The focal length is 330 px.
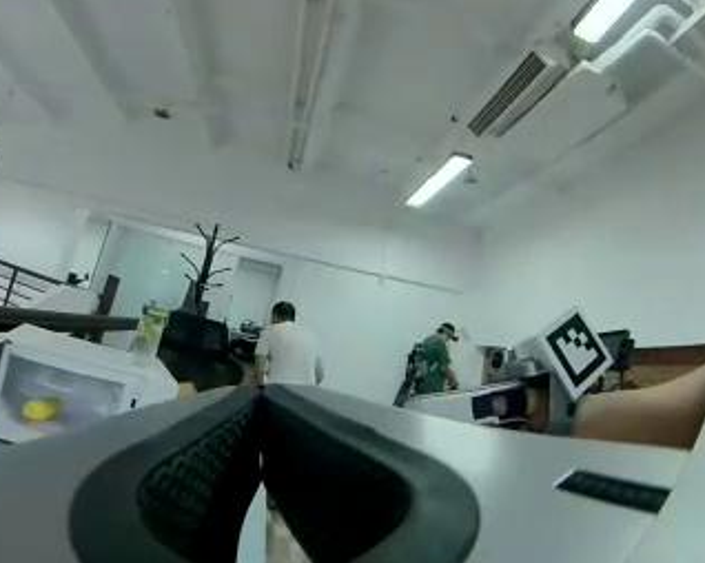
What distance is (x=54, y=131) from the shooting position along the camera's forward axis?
356.8cm

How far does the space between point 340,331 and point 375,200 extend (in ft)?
6.259

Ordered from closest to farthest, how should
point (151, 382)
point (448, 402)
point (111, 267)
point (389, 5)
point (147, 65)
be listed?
point (448, 402)
point (151, 382)
point (389, 5)
point (147, 65)
point (111, 267)

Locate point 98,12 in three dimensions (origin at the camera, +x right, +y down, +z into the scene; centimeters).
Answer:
(-230.4, -258.7, 193.4)

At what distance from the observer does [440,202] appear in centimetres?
471.3

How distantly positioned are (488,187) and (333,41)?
104.97 inches

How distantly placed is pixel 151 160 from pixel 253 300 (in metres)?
2.590

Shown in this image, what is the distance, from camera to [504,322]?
14.676 feet

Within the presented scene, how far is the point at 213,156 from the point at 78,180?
2.195 m

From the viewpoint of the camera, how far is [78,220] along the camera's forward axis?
3739mm

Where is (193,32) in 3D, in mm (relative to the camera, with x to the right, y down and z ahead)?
(-1336, -2278, 2278)

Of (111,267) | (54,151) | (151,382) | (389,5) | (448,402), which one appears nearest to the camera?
(448,402)

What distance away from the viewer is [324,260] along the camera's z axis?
15.042 feet

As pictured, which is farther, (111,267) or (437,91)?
(111,267)

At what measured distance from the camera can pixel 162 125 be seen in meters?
4.099

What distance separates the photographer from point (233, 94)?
3.243 meters

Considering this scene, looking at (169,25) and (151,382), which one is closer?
(151,382)

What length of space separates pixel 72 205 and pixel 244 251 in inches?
110.02

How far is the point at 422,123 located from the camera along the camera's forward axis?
11.130 ft

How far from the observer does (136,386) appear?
672mm

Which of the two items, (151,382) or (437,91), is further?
(437,91)

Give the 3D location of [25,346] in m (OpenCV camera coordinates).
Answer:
(-0.686, 0.179, 0.511)

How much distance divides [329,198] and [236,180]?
4.477 ft
